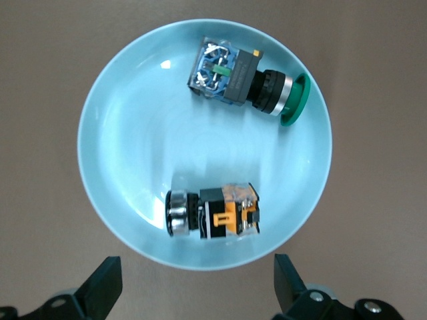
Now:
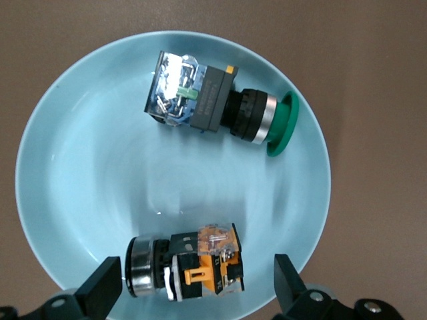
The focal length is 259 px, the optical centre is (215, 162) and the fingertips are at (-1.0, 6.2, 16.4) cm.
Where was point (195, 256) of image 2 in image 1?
[223, 202]
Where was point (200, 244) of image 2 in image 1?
[225, 195]
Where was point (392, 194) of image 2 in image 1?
[380, 164]
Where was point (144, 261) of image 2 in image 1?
[180, 208]
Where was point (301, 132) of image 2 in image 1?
[310, 108]
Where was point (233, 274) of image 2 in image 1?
[251, 219]
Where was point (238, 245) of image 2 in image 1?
[256, 195]
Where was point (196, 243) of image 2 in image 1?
[222, 194]
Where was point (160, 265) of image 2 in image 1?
[193, 211]
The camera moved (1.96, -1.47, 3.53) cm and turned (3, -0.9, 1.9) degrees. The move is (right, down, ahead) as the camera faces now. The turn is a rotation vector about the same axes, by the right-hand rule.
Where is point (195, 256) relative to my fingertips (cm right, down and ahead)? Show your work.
Match in image 1: (223, 202)
Lens distortion: small
Without the rotation = (223, 202) rotated by (-3, 0.9, -1.9) degrees = (229, 216)
Parallax in y = 216 - 256 = -40 px
Pixels from centre = 216 - 162 = 54 px
Depth = (focal length × move down - pixels from centre × move ahead) / parallax = (259 × (-1.47) - 54 × 3.53) / (-40) = (-380.73 - 190.62) / (-40) = -571.35 / (-40) = 14.3 cm
Right of the camera = (x - centre x) × depth / focal length = (195 - 215) × 14.3 / 259 = -1.1 cm
Down from the camera = (y - centre y) × depth / focal length = (256 - 162) × 14.3 / 259 = 5.2 cm
Offset = (right, down, depth) - fingertips = (-1.1, 5.2, 14.3) - (-1.0, 6.2, 16.4) = (-0.1, -1.0, -2.1) cm
If I closed now, would that point be between the fingertips? maybe
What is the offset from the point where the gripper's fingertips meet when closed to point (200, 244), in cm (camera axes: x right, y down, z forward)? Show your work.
Match in image 1: (225, 195)
Lens distortion: small
Without the rotation = (225, 195) rotated by (-3, 0.9, -1.9) degrees = (230, 208)
Parallax in y = 208 - 244 = -36 px
Pixels from centre = 208 - 162 = 46 px
Depth = (focal length × move down - pixels from centre × move ahead) / parallax = (259 × (-1.47) - 46 × 3.53) / (-36) = (-380.73 - 162.38) / (-36) = -543.11 / (-36) = 15.1 cm
Right of the camera = (x - centre x) × depth / focal length = (200 - 215) × 15.1 / 259 = -0.9 cm
Down from the camera = (y - centre y) × depth / focal length = (244 - 162) × 15.1 / 259 = 4.8 cm
Offset = (right, down, depth) - fingertips = (-0.9, 4.8, 15.1) - (-1.0, 6.2, 16.4) = (0.1, -1.4, -1.3) cm
If I closed now, would that point be between the fingertips? maybe
